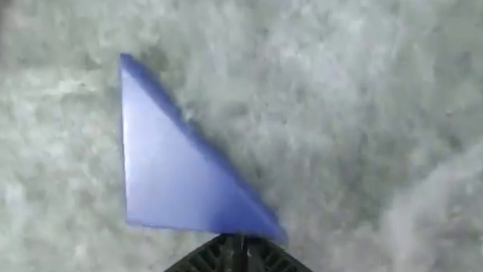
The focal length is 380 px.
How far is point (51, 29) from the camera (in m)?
0.105
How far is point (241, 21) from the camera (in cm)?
10.4
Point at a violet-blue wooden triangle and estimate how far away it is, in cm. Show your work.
Position in the image: (175, 176)
Edge pixels: (126, 218), (210, 142)
Apparent span = √((210 − 126)² + (218 − 142)²) = 113 px
Actual span ≈ 3.6 cm
Distance from the camera = focal length × actual span ÷ apparent span = 380 × 3.6 ÷ 113 = 12.1 cm
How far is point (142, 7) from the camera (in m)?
0.103
